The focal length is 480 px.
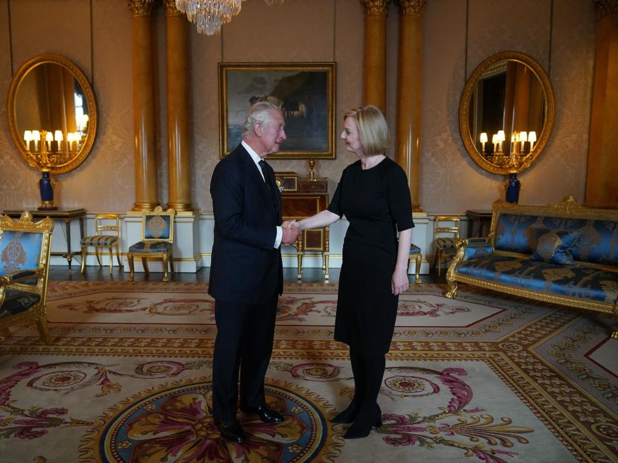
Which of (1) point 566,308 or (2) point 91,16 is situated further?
(2) point 91,16

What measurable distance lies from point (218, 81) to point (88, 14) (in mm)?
2111

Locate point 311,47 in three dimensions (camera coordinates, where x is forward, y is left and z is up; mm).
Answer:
(6738, -32, 2604)

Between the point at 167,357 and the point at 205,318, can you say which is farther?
the point at 205,318

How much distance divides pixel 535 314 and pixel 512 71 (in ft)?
12.3

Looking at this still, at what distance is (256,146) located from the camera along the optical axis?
2229 mm

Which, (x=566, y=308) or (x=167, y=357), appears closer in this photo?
(x=167, y=357)

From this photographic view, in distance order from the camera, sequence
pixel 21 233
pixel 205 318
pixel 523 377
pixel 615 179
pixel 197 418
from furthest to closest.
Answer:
pixel 615 179 → pixel 205 318 → pixel 21 233 → pixel 523 377 → pixel 197 418

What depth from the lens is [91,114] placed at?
22.5 ft

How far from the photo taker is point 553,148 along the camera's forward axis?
6.77 m

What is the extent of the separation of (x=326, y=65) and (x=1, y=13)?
4.73 m

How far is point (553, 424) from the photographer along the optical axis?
249 centimetres

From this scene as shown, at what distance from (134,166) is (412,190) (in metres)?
4.01

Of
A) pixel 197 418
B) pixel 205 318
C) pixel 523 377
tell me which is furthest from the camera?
pixel 205 318

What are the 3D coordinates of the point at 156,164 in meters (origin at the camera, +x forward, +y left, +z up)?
(6.81, 2.17, 0.95)

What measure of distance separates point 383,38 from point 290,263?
11.1ft

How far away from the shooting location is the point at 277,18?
672 cm

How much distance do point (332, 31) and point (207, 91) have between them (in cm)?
196

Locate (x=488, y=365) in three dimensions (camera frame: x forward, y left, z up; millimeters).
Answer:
(3277, -1236, -922)

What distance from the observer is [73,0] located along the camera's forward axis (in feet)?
22.4

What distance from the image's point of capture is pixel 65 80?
6.87 m

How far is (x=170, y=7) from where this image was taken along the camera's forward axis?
6.43 metres

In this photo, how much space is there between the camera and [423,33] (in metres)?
6.67
